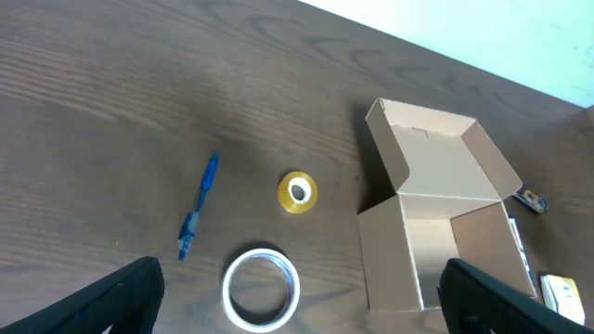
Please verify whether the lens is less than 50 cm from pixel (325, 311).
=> Yes.
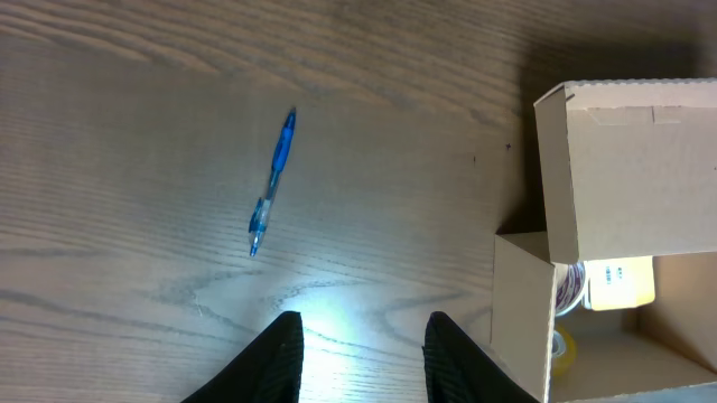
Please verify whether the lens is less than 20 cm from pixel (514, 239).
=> No.
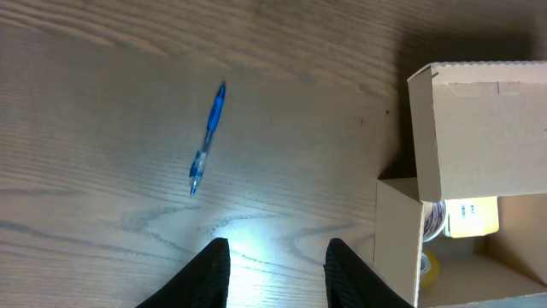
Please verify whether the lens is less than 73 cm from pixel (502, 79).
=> Yes.
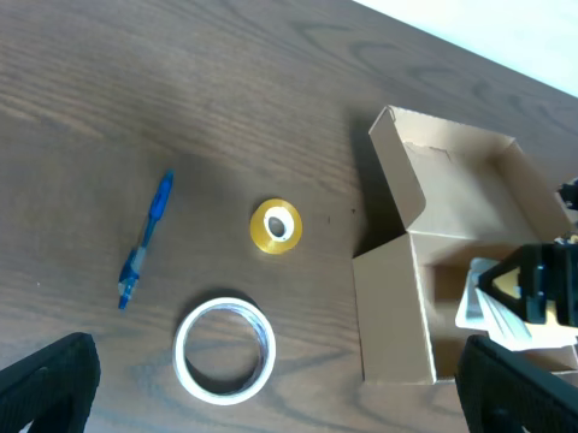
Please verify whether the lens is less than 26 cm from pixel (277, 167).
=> No.
